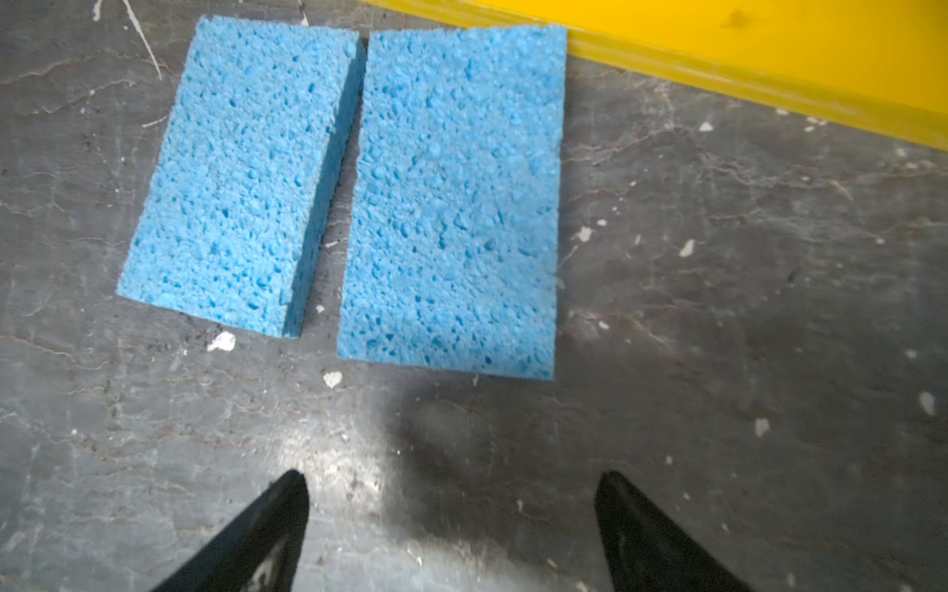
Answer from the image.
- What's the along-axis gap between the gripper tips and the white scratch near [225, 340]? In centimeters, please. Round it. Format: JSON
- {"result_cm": 6}
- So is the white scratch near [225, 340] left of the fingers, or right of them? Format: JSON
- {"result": "left"}
